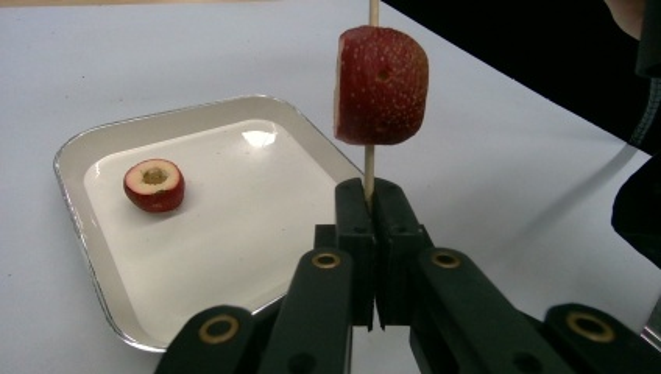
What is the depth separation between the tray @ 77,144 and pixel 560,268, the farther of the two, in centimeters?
3.1 cm
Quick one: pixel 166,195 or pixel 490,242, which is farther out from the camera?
pixel 490,242
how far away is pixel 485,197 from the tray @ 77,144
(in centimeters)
27.3 cm
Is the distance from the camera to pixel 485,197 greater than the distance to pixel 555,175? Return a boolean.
false
